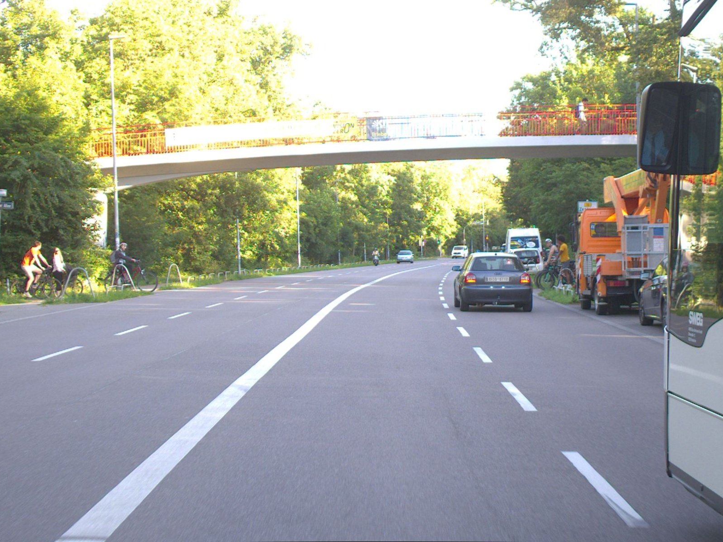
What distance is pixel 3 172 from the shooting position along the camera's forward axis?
2222 inches

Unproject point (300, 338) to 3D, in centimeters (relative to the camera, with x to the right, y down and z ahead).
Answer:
(-97, 108, 2473)

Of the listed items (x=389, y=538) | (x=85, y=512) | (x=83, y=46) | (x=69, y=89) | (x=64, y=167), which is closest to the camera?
(x=389, y=538)

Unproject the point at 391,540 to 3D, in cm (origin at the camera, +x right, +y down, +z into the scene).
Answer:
(15, 139, 804)

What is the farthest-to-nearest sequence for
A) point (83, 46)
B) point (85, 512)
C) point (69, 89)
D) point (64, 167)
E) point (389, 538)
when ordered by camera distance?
point (83, 46), point (69, 89), point (64, 167), point (85, 512), point (389, 538)

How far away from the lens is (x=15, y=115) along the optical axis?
2254 inches

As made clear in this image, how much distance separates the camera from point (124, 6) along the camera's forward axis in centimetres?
7701

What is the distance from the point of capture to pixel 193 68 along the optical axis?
247ft

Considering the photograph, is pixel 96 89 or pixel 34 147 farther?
pixel 96 89

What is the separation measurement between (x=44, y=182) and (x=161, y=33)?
69.3 feet

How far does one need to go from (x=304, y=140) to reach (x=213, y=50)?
17.2 m

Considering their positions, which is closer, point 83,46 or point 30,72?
point 30,72

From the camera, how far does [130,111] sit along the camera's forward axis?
235 feet

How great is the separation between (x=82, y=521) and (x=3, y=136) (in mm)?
49775

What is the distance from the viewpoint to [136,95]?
73716 mm

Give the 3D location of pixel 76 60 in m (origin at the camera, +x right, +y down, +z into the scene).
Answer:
(-13.98, -10.25, 75.89)

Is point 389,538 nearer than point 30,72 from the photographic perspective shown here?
Yes

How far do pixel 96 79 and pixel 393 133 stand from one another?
15634mm

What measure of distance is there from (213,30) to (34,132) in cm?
2291

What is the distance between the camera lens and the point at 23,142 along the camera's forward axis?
57.5 m

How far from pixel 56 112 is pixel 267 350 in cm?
3856

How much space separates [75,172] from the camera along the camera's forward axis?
57086 mm

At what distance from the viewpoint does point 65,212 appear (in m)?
57.2
